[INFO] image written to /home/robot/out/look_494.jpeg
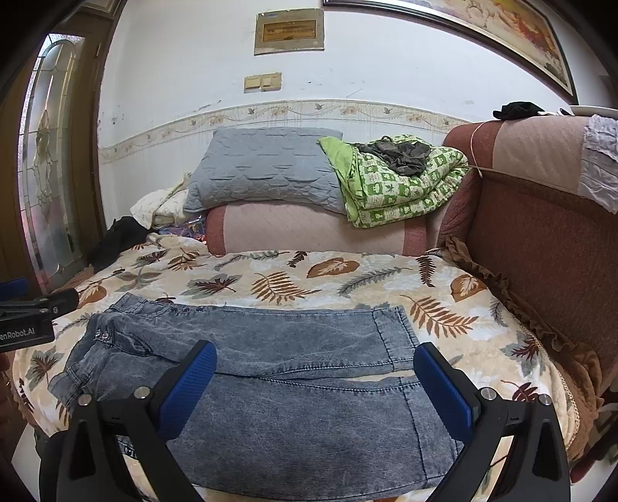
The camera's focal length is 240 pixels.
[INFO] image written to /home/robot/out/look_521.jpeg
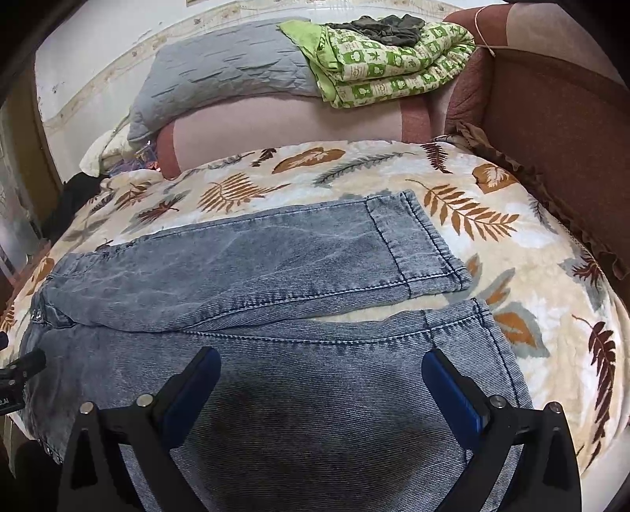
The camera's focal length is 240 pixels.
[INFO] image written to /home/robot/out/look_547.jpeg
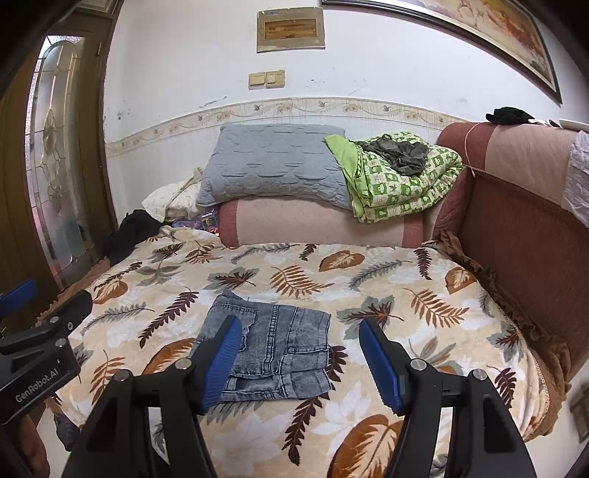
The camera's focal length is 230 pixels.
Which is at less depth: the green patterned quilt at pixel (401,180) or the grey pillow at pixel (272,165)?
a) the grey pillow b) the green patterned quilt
b

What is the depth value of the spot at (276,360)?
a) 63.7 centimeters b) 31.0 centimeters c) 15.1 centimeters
b

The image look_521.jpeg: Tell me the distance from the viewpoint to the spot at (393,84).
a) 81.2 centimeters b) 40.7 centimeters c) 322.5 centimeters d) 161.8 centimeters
b

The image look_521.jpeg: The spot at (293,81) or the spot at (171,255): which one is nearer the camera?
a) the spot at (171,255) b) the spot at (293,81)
a

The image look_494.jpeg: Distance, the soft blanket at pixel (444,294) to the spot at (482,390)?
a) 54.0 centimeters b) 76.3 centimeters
a

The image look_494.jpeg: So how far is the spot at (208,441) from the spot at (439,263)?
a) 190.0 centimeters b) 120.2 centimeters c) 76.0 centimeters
c

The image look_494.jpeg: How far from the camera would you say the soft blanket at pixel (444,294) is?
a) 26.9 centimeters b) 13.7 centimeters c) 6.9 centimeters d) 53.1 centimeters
d

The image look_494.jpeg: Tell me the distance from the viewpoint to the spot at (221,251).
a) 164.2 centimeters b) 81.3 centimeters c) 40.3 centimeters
b

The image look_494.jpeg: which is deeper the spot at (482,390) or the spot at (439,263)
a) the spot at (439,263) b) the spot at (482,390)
a

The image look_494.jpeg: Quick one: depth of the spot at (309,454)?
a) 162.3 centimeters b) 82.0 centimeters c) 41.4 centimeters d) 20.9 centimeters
d

